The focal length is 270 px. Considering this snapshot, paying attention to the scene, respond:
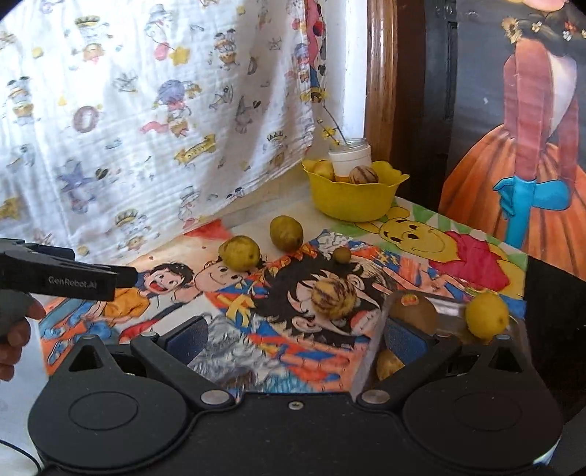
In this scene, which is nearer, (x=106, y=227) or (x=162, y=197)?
(x=106, y=227)

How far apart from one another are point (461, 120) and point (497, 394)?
0.809 m

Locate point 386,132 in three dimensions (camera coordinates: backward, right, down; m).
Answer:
(-0.578, 0.213, -0.283)

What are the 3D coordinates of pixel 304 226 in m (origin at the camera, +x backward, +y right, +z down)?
(-0.518, 0.017, -0.048)

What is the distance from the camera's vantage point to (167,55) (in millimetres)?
262

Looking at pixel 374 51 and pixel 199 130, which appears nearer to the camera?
pixel 199 130

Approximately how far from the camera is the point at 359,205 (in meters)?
0.492

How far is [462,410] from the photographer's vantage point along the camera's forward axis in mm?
44

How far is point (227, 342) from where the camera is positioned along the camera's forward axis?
28.0 centimetres

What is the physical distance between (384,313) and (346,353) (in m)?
0.072

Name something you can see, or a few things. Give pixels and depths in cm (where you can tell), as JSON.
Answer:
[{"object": "cartoon-printed mat", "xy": [421, 234], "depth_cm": 51.0}, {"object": "lemon", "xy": [487, 315], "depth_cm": 24.8}, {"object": "clear tray", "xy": [377, 329]}, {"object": "striped melon", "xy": [333, 297], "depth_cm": 29.5}, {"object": "white jar", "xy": [350, 157], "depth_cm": 47.5}, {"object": "painted dark panel", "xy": [512, 146], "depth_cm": 53.2}]

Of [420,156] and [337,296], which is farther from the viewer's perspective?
[420,156]

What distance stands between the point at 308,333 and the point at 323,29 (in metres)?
0.622

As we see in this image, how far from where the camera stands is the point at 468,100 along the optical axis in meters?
0.561

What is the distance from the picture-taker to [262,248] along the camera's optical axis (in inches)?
17.87

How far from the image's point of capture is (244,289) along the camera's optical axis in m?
0.362

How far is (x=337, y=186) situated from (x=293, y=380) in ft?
1.120

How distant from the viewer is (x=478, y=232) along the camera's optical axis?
1.645 feet
